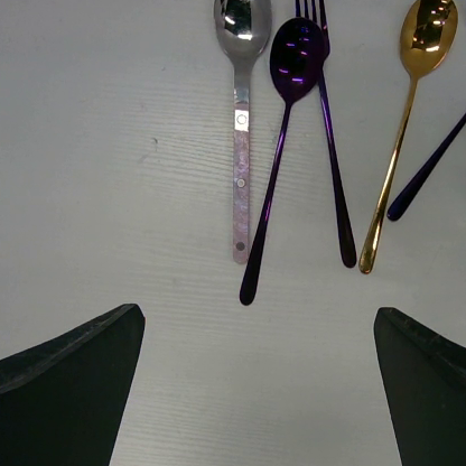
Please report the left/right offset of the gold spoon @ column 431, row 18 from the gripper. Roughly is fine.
Right 11 cm
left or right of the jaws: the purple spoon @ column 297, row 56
Right
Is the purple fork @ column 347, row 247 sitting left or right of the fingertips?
Right
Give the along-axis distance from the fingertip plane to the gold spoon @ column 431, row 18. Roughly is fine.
~25 cm
